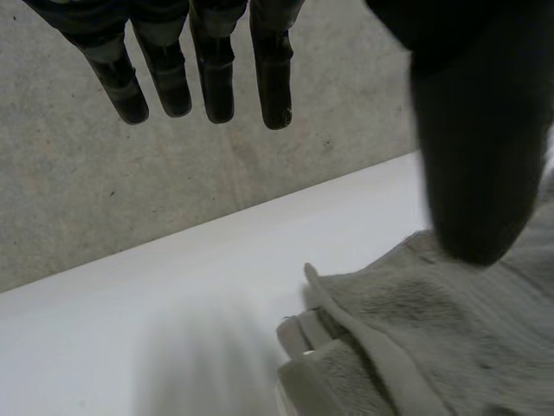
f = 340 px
Operator: quick check: the surface at x=38, y=128 or the surface at x=202, y=390 closer to cam?
Robot: surface at x=202, y=390
Operator: Is distance camera to the surface at x=134, y=258 smaller than 10 inches?
Robot: no
Operator: How do the surface at x=359, y=83 and the surface at x=170, y=308 compare, which is closer to the camera?
Robot: surface at x=170, y=308
Operator: Using depth, how far is the surface at x=359, y=83 from the surface at x=400, y=212? (Unit: inches)
Robot: 15
Operator: what is distance of the surface at x=400, y=212 to the camera
(Unit: inches)
Robot: 18
Operator: Say the depth of the surface at x=189, y=165. (Unit: inches)
Robot: 24
Operator: Q: distance between the surface at x=202, y=390 and the surface at x=38, y=128? (Unit: inches)
Robot: 19
